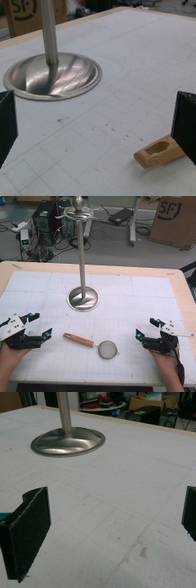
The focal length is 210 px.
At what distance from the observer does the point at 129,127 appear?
0.234 metres

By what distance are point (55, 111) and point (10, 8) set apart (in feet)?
5.653

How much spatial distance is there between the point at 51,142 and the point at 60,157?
0.072 feet

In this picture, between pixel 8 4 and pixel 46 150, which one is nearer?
pixel 46 150

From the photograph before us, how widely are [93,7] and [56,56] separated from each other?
10.290 feet

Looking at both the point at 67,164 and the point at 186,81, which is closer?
the point at 67,164

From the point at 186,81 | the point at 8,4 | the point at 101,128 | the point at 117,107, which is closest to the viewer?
the point at 101,128

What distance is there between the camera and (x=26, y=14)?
174.4cm

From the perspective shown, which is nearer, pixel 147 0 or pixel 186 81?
pixel 186 81

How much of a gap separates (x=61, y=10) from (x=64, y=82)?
182.2 centimetres

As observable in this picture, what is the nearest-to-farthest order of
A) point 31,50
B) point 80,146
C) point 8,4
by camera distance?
1. point 80,146
2. point 31,50
3. point 8,4

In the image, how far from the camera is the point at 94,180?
179 millimetres

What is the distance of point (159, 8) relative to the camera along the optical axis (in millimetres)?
3407

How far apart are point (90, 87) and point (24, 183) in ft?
0.511

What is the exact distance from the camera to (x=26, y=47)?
409mm

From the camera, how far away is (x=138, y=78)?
0.319 metres

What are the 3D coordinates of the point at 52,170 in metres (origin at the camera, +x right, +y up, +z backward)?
(-0.041, -0.064, -0.185)

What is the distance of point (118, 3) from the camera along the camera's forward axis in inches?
136.39

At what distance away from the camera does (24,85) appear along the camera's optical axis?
0.921 ft

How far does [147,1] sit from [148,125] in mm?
3911

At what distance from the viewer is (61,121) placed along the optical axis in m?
0.237

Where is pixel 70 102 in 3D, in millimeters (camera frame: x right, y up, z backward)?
(-35, -6, -265)

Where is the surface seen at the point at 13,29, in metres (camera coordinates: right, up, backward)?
(-0.748, 0.601, -1.776)
